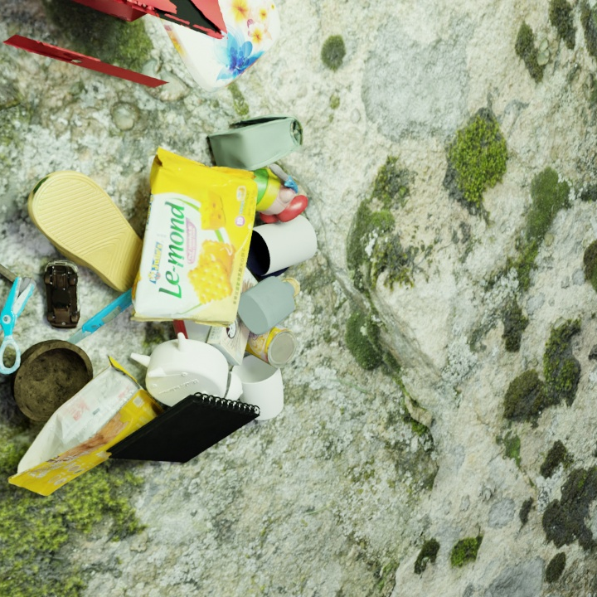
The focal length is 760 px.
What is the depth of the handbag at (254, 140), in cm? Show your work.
Edges: (211, 153), (302, 133)
True span: about 14.1 cm
Apparent span = sqrt((302 - 211)^2 + (153 - 133)^2) = 93 px
Depth = focal length * true span / apparent span = 760 * 14.1 / 93 = 115.2 cm
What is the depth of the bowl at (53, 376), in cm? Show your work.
Edges: (20, 410), (83, 350)
True span: about 12.6 cm
Apparent span = sqrt((83 - 20)^2 + (410 - 350)^2) = 87 px
Depth = focal length * true span / apparent span = 760 * 12.6 / 87 = 110.1 cm
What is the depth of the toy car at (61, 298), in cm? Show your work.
Edges: (59, 259), (62, 328)
True span: about 9.8 cm
Apparent span = sqrt((62 - 59)^2 + (328 - 259)^2) = 69 px
Depth = focal length * true span / apparent span = 760 * 9.8 / 69 = 107.9 cm
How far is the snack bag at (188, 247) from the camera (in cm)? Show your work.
Edges: (196, 161), (173, 320)
True span: about 23.2 cm
Apparent span = sqrt((196 - 173)^2 + (320 - 161)^2) = 161 px
Depth = focal length * true span / apparent span = 760 * 23.2 / 161 = 109.5 cm
